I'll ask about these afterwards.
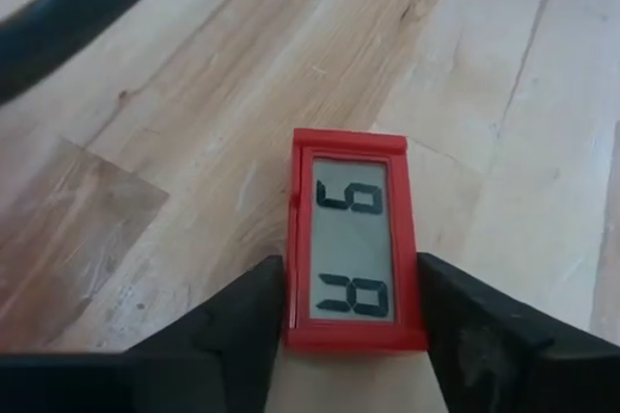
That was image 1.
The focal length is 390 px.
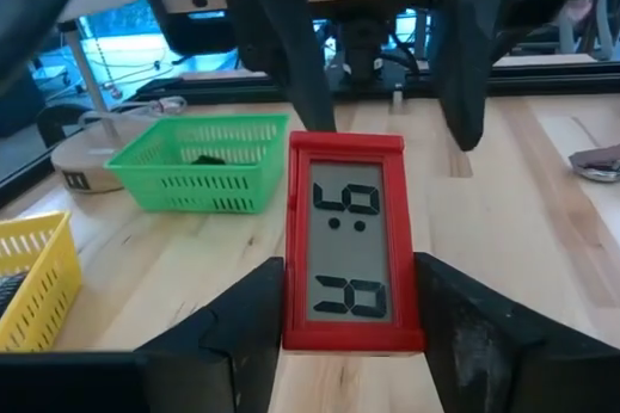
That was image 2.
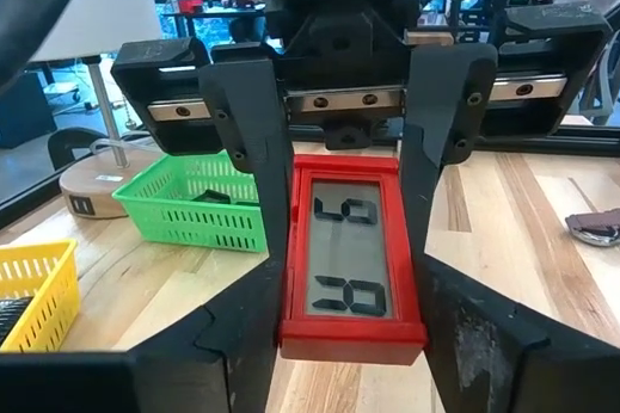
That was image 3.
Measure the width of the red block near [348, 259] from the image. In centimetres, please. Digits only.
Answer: 3.3
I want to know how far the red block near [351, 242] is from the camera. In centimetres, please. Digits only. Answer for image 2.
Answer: 10.4
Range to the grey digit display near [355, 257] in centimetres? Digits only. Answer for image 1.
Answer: 9.8
